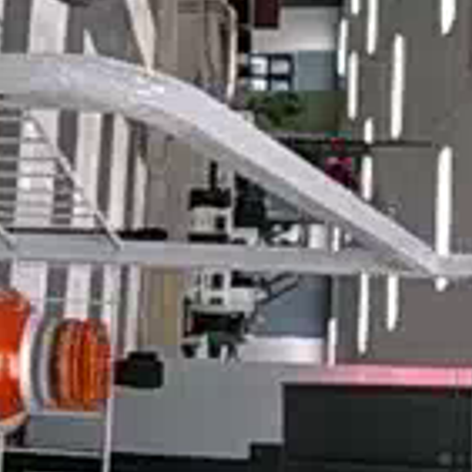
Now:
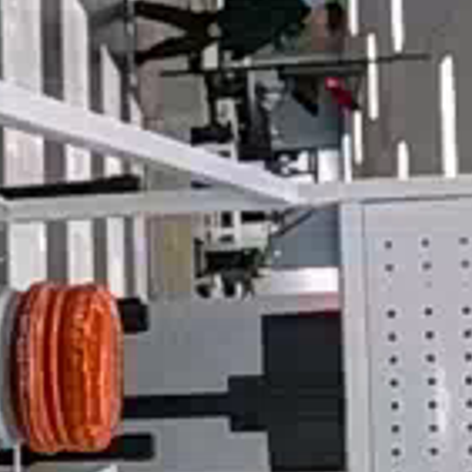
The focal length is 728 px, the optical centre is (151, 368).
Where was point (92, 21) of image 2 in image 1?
hidden
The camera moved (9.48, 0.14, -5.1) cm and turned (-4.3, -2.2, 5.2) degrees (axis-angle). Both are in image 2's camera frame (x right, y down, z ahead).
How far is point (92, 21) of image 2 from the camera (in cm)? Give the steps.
In image 1: hidden, so can't triangulate
Estimated depth ≈ 463.6 cm
